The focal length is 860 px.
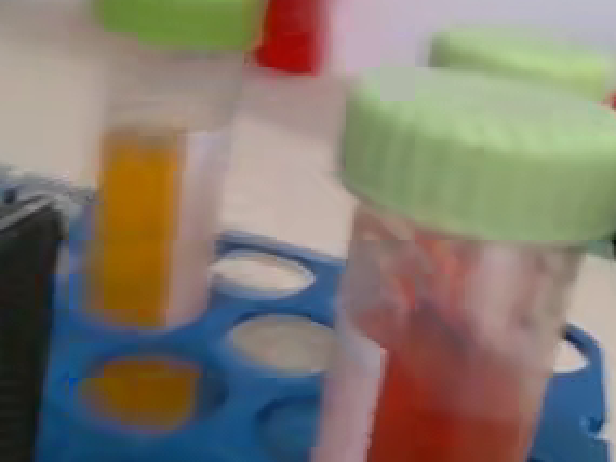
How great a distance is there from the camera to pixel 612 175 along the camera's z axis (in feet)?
0.306

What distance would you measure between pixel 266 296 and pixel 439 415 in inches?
4.30

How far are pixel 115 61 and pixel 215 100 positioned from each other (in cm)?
2.2

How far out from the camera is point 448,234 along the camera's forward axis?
9.8 centimetres

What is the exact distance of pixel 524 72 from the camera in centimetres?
15.6

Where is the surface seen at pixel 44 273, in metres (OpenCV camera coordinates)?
(-0.031, 0.005, 0.098)

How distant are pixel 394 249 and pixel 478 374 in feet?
0.064

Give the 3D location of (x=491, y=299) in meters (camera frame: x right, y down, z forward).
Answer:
(0.022, 0.008, 0.102)

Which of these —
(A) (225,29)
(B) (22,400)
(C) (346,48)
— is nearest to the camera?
(B) (22,400)

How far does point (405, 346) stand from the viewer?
0.109 metres

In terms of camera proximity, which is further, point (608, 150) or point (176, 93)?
point (176, 93)

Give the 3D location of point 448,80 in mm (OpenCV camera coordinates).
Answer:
(17, -19, 106)

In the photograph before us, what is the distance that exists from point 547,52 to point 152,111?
7.9 cm

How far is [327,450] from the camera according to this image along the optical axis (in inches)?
4.81

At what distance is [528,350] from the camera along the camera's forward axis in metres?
0.109

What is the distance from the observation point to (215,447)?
0.158 meters

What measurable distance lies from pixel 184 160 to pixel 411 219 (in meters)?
0.092

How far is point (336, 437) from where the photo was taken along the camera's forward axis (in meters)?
0.120

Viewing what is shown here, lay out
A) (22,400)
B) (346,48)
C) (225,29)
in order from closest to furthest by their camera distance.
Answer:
(22,400)
(225,29)
(346,48)

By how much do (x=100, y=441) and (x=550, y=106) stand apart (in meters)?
0.101

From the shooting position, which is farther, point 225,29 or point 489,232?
point 225,29

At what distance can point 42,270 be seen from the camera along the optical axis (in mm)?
97

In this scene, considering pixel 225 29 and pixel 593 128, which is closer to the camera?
pixel 593 128
